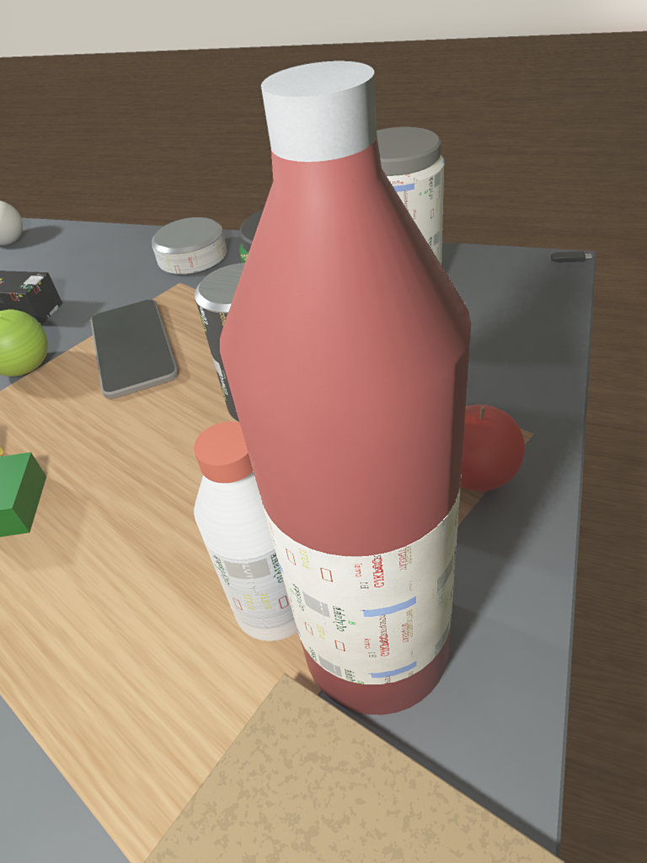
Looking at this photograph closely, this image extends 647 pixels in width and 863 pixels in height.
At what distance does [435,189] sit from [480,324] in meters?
0.132

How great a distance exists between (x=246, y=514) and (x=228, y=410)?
0.235 m

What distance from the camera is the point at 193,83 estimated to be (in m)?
4.061

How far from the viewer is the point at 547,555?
1.343 ft

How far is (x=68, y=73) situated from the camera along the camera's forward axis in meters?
4.616

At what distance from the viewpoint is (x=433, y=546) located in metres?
0.254

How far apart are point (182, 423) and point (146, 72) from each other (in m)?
4.757

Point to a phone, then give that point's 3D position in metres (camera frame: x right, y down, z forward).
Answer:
(132, 349), at (-0.190, -0.082, 0.619)

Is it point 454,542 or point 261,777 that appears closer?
point 454,542

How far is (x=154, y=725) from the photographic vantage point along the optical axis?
0.358m

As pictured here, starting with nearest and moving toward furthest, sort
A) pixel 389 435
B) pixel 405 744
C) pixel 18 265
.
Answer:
pixel 389 435, pixel 405 744, pixel 18 265

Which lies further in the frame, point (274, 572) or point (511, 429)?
point (511, 429)

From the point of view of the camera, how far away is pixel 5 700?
378mm

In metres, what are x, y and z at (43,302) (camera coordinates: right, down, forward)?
(-0.309, -0.142, 0.684)

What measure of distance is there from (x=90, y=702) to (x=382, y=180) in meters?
0.342

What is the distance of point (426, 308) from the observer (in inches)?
7.41

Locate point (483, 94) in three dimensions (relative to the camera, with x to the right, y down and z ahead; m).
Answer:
(0.844, -1.780, 3.280)

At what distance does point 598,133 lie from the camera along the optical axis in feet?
9.015
